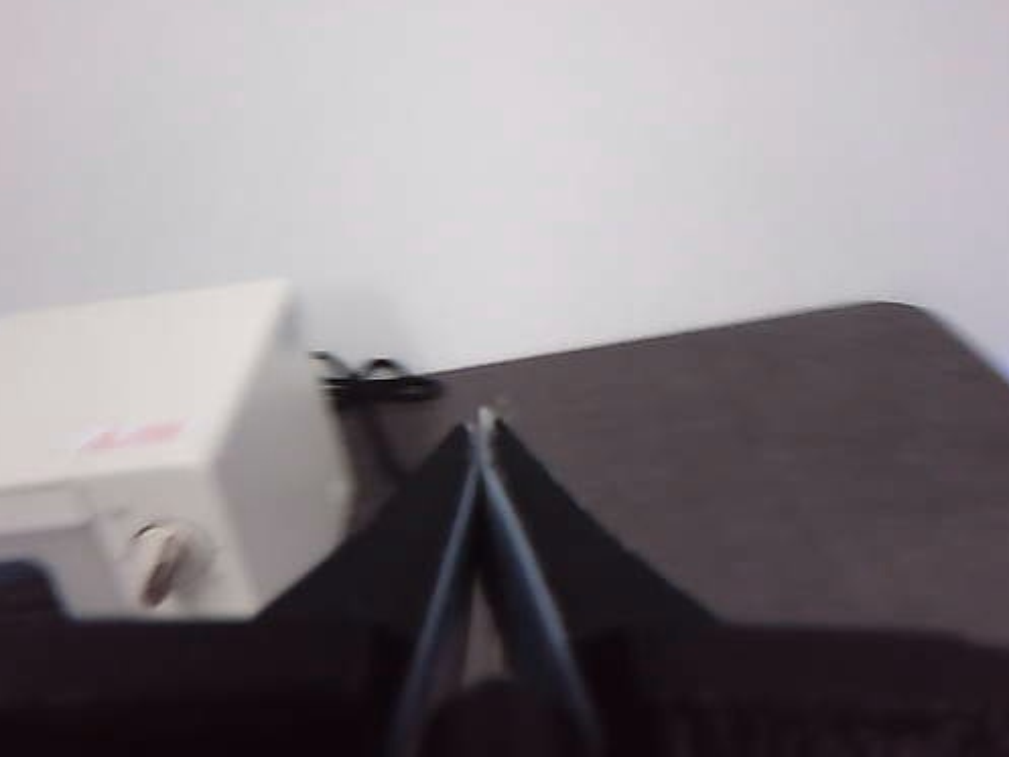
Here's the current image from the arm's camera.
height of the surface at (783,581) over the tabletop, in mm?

0

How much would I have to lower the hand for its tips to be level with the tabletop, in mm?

354

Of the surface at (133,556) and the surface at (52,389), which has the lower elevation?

surface at (133,556)

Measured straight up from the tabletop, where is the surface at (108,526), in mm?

173

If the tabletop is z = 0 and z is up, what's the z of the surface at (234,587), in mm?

126

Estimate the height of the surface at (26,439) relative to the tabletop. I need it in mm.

203

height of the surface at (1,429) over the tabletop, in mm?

204

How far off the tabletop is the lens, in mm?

430

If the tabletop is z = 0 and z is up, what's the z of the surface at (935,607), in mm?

0

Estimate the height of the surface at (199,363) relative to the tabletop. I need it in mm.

201

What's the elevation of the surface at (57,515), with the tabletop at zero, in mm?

183

